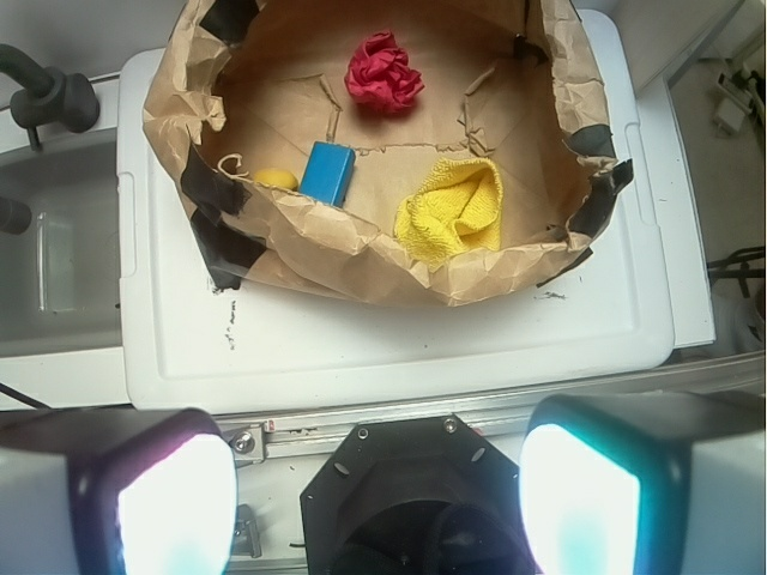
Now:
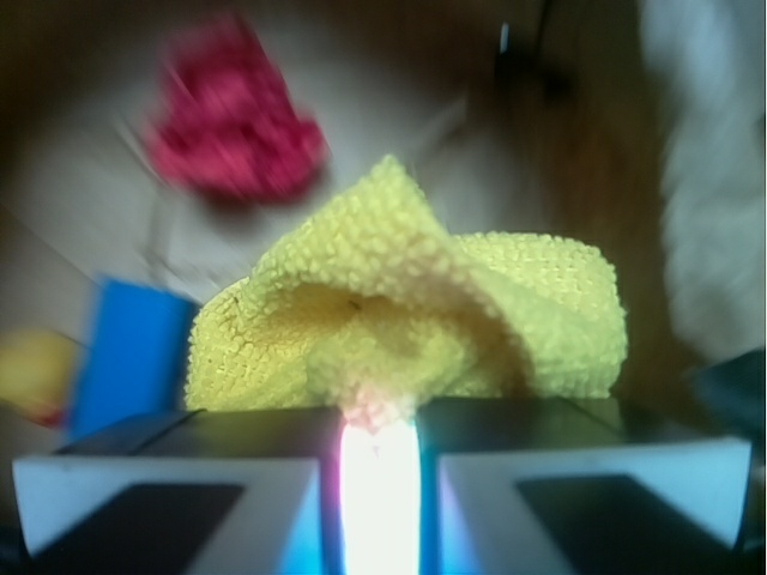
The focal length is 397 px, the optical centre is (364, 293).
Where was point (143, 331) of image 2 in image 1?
[331, 165]
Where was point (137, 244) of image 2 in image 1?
[321, 133]
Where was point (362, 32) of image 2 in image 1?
[443, 29]
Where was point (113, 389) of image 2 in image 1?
[315, 190]
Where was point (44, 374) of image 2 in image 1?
[280, 184]
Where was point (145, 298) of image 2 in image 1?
[333, 150]
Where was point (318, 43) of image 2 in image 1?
[419, 35]
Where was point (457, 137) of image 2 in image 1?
[490, 82]
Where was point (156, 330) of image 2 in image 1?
[337, 165]
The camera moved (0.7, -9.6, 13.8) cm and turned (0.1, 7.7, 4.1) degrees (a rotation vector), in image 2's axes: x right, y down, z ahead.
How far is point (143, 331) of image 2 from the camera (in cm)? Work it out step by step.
Same point in image 1: (331, 165)
Lens distortion: small
With the camera's turn undone = (331, 165) rotated by (-0.1, -7.7, -4.1) degrees = (267, 168)
Shift in y = 168 - 331 = -163 px
Pixels from centre = 168 - 293 = -125 px
Depth = (focal length · move down - pixels from centre · move ahead) / shift = (397 · (-9.6) - (-125) · 13.8) / (-163) = (-3811.2 - (-1725)) / (-163) = -2086.2 / (-163) = 12.8 cm
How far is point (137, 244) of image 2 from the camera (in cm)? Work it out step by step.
Same point in image 1: (321, 133)
Lens distortion: small
With the camera's turn undone = (321, 133) rotated by (-0.1, -7.7, -4.1) degrees = (254, 135)
Shift in x = 254 - 137 = 117 px
Pixels from centre = 254 - 364 = -110 px
Depth = (focal length · move right - pixels from centre · move ahead) / shift = (397 · 0.7 - (-110) · 13.8) / 117 = (277.9 - (-1518)) / 117 = 1795.9 / 117 = 15.3 cm
